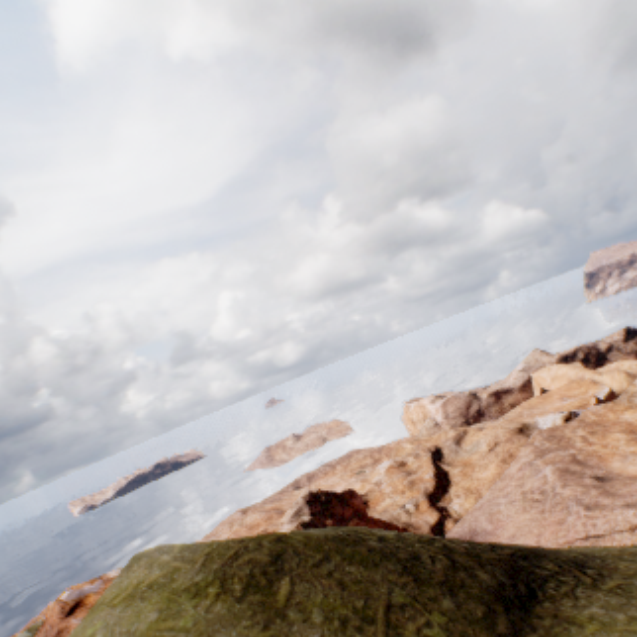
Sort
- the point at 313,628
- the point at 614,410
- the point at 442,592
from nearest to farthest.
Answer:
the point at 313,628
the point at 442,592
the point at 614,410

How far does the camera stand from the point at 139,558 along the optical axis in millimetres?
19641

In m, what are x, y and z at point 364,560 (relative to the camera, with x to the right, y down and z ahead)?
(1.39, 7.37, 17.90)

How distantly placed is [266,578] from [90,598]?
23.7 metres

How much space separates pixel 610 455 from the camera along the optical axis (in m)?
42.2

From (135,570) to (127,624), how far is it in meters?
2.74

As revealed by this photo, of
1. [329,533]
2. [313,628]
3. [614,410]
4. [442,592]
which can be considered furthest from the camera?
[614,410]

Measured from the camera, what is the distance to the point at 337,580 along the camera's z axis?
16.7 metres

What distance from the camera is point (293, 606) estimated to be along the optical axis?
51.2 ft

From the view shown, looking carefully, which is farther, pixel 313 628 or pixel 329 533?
pixel 329 533

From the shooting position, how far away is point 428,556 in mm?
19143

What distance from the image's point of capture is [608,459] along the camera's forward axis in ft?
136

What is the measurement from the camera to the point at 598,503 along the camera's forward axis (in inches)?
1341

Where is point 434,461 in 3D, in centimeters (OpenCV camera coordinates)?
(1172, 1490, 6141)

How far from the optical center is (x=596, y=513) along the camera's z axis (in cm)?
3296

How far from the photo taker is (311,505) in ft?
116

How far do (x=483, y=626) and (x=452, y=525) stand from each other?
35490 mm

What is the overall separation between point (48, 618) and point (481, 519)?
29129mm

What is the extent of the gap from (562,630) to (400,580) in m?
4.61

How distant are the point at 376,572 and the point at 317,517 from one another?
58.7 feet

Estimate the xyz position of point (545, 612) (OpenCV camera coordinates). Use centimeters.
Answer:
(648, 847, 1639)

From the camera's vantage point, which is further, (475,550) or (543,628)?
(475,550)

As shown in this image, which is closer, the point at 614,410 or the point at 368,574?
the point at 368,574
